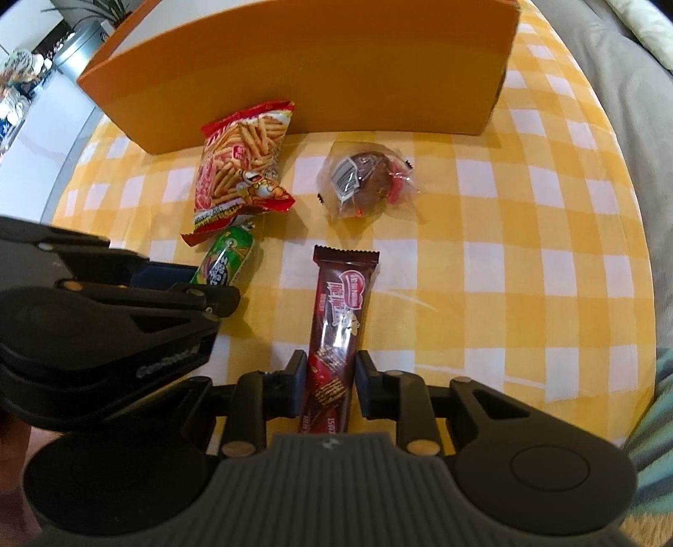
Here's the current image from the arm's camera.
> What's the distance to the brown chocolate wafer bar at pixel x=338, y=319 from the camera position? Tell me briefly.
Approximately 14 centimeters.
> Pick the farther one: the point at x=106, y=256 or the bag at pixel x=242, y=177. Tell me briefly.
The bag at pixel x=242, y=177 is the farther one.
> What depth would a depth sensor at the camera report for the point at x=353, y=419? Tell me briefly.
It's about 15 centimeters away.
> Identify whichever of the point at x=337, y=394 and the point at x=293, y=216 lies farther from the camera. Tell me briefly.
That's the point at x=293, y=216.
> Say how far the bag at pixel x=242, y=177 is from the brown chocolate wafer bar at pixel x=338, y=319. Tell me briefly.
I get 10 centimeters.
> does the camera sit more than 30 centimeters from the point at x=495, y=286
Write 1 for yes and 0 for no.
0
